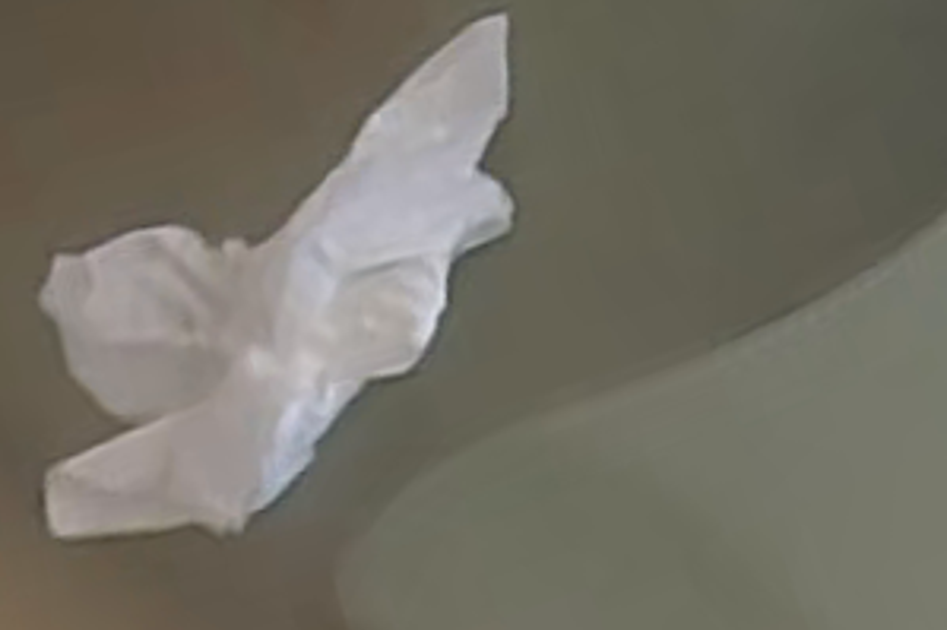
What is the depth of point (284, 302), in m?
0.721
